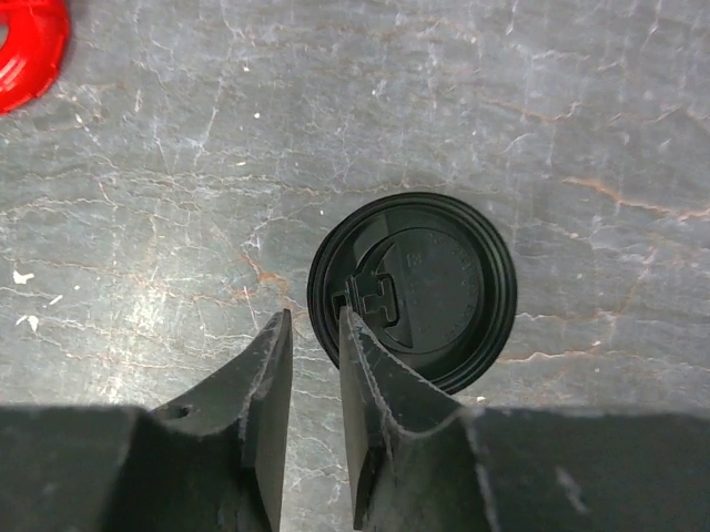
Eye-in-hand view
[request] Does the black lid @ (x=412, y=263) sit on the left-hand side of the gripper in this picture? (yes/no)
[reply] No
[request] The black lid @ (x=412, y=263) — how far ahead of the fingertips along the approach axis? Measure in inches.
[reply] 2.3
